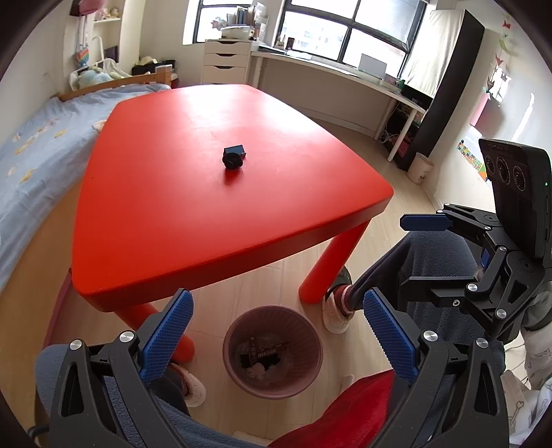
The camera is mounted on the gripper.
Behind the red table near (193, 193), at a greater camera distance, sits the surface at (378, 114), by one hundred fifty-four centimetres.
Comparing the pink bin near (272, 348) with the surface at (391, 73), the object at greater depth is the surface at (391, 73).
Measured from the camera, the surface at (345, 138) sits behind the surface at (116, 115) by one hundred thirty-six centimetres.
A string stretched from the surface at (345, 138) to the red table near (193, 193) would measure one hundred eighty-six centimetres.
By my estimate, the surface at (170, 320) is eight centimetres from the camera.
The estimated depth of the surface at (407, 104) from the camera is one hundred twenty centimetres.
As the crow flies, the surface at (331, 54) to the surface at (170, 320) is two hundred forty-three centimetres.
